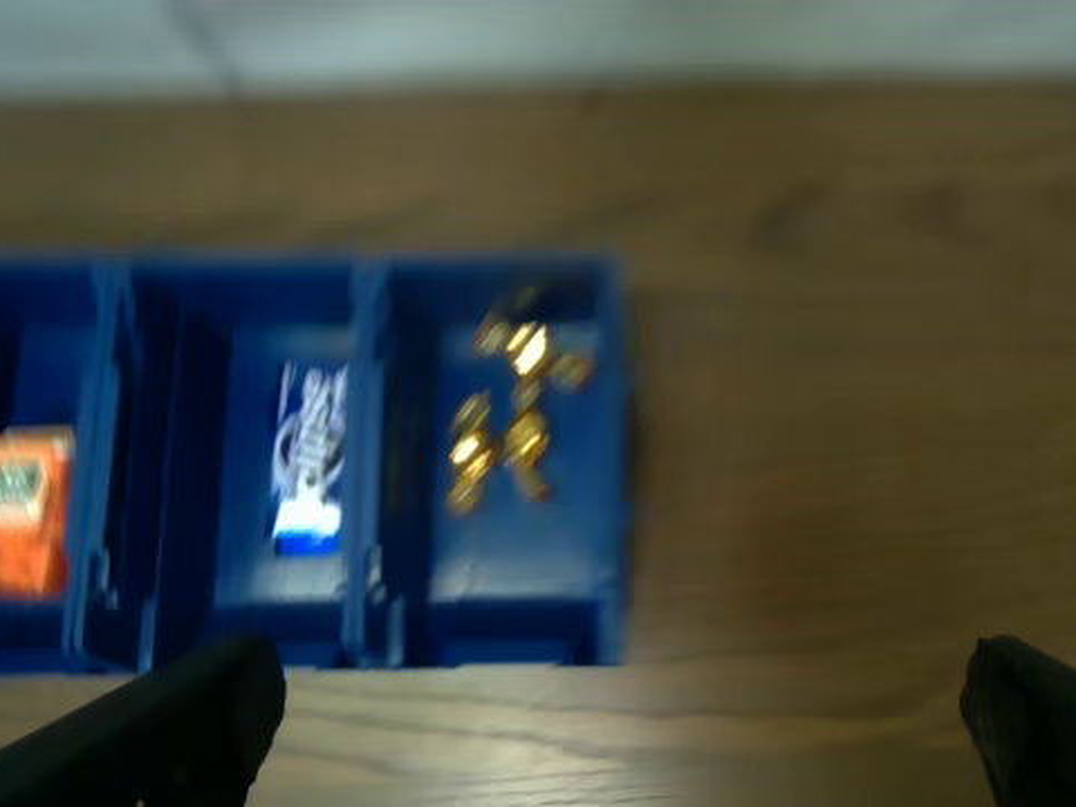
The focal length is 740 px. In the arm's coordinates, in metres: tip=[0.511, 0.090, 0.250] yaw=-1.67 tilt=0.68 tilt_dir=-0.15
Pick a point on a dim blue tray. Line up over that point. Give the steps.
Dim blue tray: at (128, 346)
Going straight down, the gripper lands at: (610, 576)
Gap right in the picture ≈ -0.190 m
Gap up in the picture ≈ 0.082 m
Picture right, in the arm's axes = (cos(yaw), sin(yaw)) = (cos(-1.67), sin(-1.67)) = (-0.099, -0.995)
Picture up, in the arm's axes = (-sin(yaw), cos(yaw)) = (0.995, -0.099)
Move = gap right * picture right + gap up * picture up = -0.190 * (-0.099, -0.995) + 0.082 * (0.995, -0.099) = (0.100, 0.181) m
New position = tip + move = (0.511, 0.090) + (0.100, 0.181) = (0.611, 0.271) m
Length of the move = sqrt(0.100^2 + 0.181^2) = 0.207 m
Already lined up (within 0.02 m)? 0.207 >= 0.02, so no
